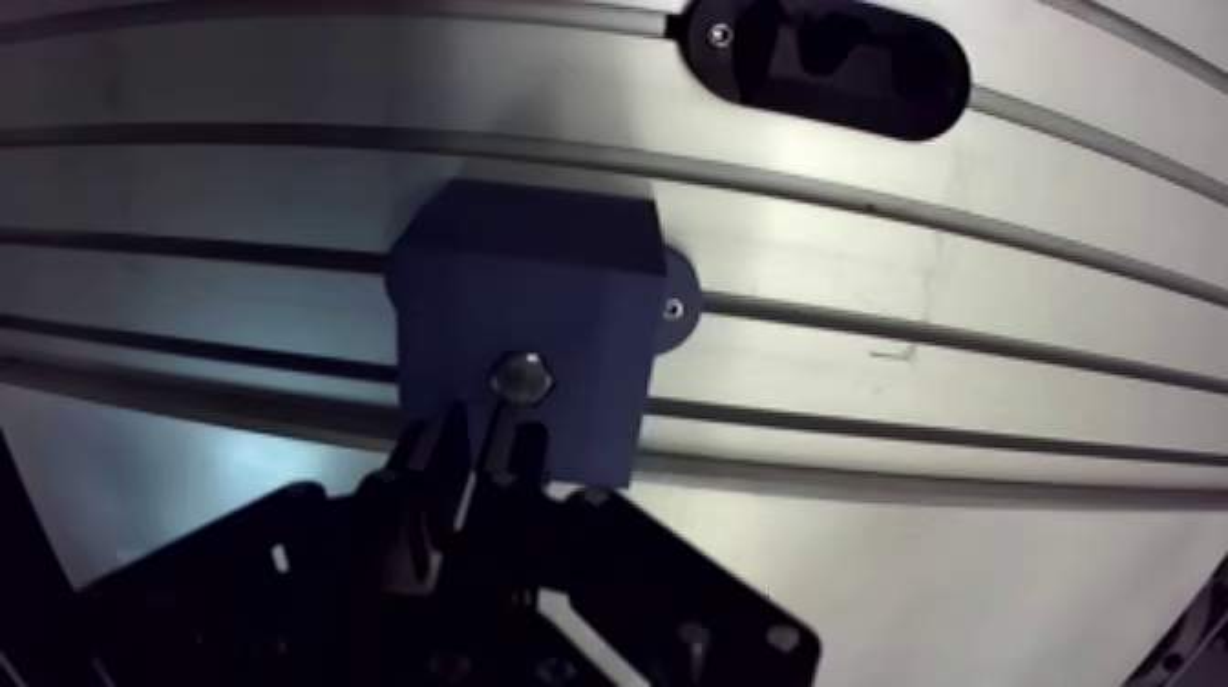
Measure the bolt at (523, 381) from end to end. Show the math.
Actual span ≈ 1.7 cm
Edges: (501, 359), (541, 399)
Apparent span = √((541 - 501)² + (399 - 359)²) = 57 px
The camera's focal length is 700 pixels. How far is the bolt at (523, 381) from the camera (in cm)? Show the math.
Distance from the camera = focal length × actual span / apparent span = 700 × 1.7 / 57 = 20.9 cm
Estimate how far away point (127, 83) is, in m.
0.216
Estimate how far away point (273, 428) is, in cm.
28.7
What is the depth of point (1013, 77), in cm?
21.5
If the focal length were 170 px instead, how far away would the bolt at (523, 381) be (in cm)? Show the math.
Distance from the camera = focal length × actual span / apparent span = 170 × 1.7 / 57 = 5.1 cm
